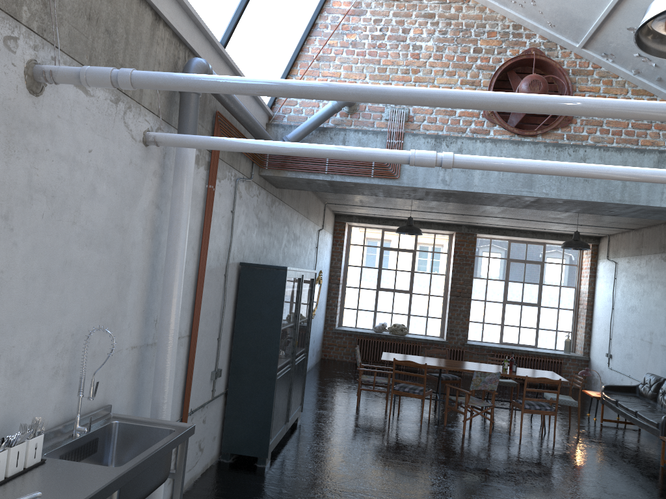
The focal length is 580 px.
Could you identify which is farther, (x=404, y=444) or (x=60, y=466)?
(x=404, y=444)

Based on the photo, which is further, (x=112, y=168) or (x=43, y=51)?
(x=112, y=168)

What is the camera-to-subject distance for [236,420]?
662 centimetres

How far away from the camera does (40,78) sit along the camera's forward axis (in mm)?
2855

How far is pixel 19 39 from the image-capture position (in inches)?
108

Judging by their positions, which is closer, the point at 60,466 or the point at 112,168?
the point at 60,466

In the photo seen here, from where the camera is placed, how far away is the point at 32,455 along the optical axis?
2862 mm

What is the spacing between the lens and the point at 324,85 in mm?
2671

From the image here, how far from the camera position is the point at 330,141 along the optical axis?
721cm

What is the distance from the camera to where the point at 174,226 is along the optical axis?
14.1 feet

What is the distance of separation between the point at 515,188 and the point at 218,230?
3.54 metres

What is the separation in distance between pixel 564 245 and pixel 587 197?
3566mm

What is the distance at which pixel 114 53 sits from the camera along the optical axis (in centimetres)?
361

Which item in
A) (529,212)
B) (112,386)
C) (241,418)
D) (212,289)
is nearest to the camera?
(112,386)

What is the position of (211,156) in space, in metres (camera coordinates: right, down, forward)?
(-1.15, -0.87, 5.43)

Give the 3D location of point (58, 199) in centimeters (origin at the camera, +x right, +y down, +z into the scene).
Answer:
(-151, -27, 317)

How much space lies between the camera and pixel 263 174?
7.29 meters

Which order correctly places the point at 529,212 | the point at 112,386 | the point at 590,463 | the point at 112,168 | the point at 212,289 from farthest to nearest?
the point at 529,212 > the point at 590,463 > the point at 212,289 > the point at 112,386 > the point at 112,168

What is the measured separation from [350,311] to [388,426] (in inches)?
288

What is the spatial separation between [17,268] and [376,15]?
5.82 metres

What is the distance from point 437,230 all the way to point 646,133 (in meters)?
8.61

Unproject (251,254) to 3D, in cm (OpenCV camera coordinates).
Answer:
(-104, 6, 732)

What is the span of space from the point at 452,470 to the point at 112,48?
19.8 ft
